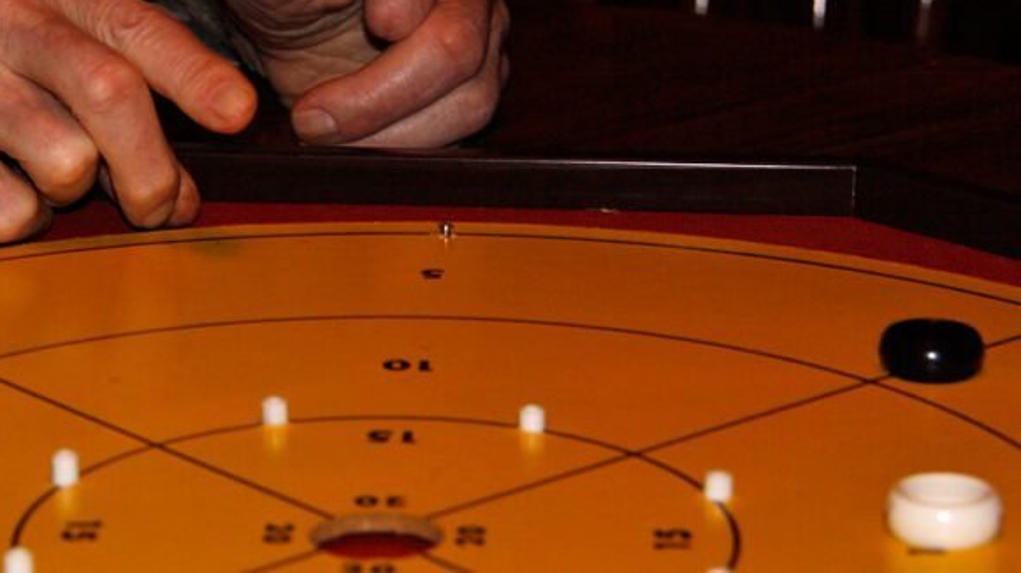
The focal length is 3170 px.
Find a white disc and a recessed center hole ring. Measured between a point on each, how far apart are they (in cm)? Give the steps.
White disc: at (944, 510), depth ≈ 84.0 cm
Recessed center hole ring: at (375, 535), depth ≈ 86.0 cm
Difference in the image plane ≈ 15.1 cm
Depth difference = 86.0 - 84.0 = 2.0 cm
Total distance = √(difference in the image plane² + depth difference²) = √(15.1² + 2.0²) = 15.2 cm
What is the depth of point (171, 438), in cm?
93.0
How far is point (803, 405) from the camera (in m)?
0.956
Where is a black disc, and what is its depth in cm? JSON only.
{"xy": [932, 350], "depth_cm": 96.1}
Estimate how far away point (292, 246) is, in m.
1.130
